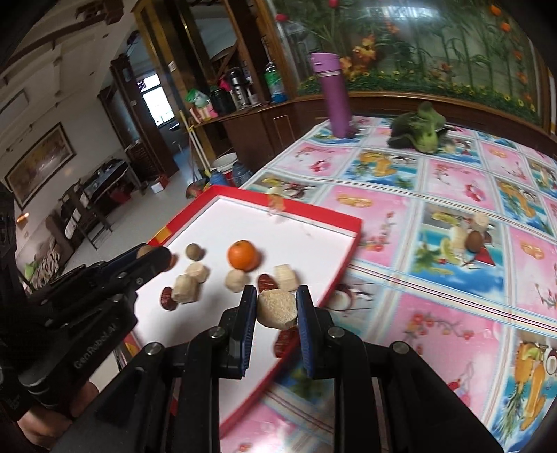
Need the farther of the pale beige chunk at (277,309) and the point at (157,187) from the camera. point at (157,187)
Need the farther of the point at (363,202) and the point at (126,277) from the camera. point at (363,202)
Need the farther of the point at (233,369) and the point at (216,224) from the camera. point at (216,224)
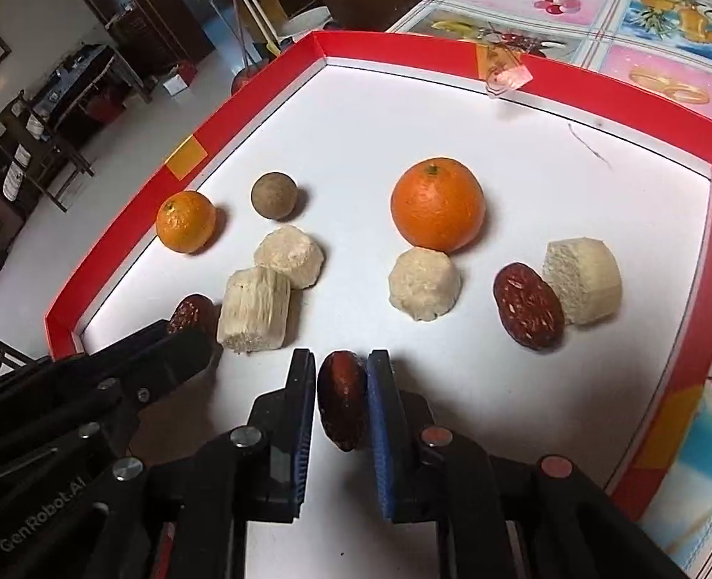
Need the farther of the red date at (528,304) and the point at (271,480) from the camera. red date at (528,304)
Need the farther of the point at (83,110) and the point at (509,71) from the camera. point at (83,110)
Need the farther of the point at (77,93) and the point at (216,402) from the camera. point at (77,93)
